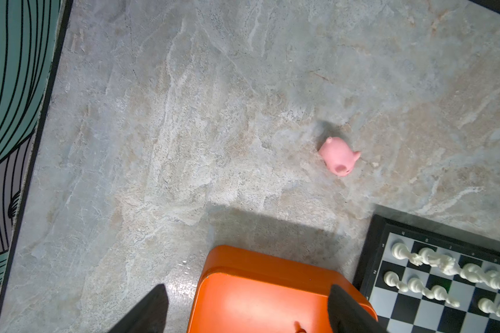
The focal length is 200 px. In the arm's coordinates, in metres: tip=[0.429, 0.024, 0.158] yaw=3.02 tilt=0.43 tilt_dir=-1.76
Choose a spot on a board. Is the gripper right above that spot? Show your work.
Board: at (427, 324)
Where the gripper would land: (241, 220)
Offset right in the image ≈ 0.233 m
Offset up in the image ≈ -0.124 m
Image right, in the arm's axes = (cos(yaw), sin(yaw)) = (cos(3.02), sin(3.02)) = (-0.993, 0.121)
Image up, in the arm's axes = (-sin(yaw), cos(yaw)) = (-0.121, -0.993)
Move = offset right · image right + offset up · image up = 0.233 · (-0.993, 0.121) + (-0.124) · (-0.121, -0.993) = (-0.216, 0.151) m
Goal = tip + move = (0.429, 0.024) + (-0.216, 0.151) = (0.213, 0.175) m
Length of the move = √((-0.216)² + 0.151²) = 0.264 m
Lined up (within 0.02 m)? 0.264 ≥ 0.02, so no
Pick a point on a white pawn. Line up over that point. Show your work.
White pawn: at (392, 281)
Where the gripper would land: (241, 220)
Offset right in the image ≈ 0.176 m
Offset up in the image ≈ -0.064 m
Image right, in the arm's axes = (cos(yaw), sin(yaw)) = (cos(3.02), sin(3.02)) = (-0.993, 0.121)
Image up, in the arm's axes = (-sin(yaw), cos(yaw)) = (-0.121, -0.993)
Move = offset right · image right + offset up · image up = 0.176 · (-0.993, 0.121) + (-0.064) · (-0.121, -0.993) = (-0.167, 0.085) m
Goal = tip + move = (0.429, 0.024) + (-0.167, 0.085) = (0.262, 0.109) m
Length of the move = √((-0.167)² + 0.085²) = 0.187 m
Lined up before the move (within 0.02 m)? 0.187 ≥ 0.02, so no
